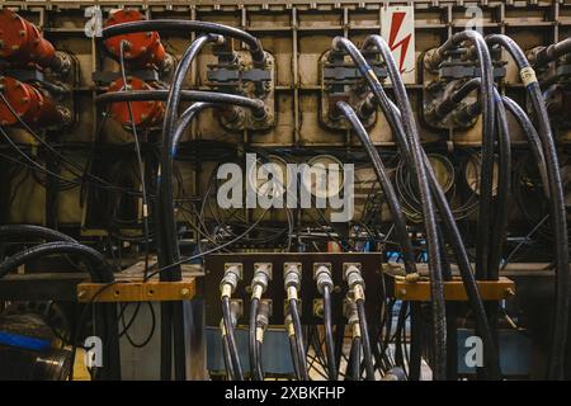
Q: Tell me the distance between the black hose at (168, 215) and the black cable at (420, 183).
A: 0.96 m.
